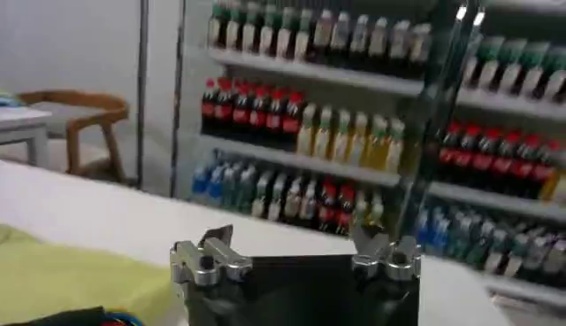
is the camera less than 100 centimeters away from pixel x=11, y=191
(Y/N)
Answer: Y
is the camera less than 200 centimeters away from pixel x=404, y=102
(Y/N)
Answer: Y
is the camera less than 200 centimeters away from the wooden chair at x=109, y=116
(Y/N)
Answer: Y
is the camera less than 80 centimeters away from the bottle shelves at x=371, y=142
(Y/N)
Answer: N
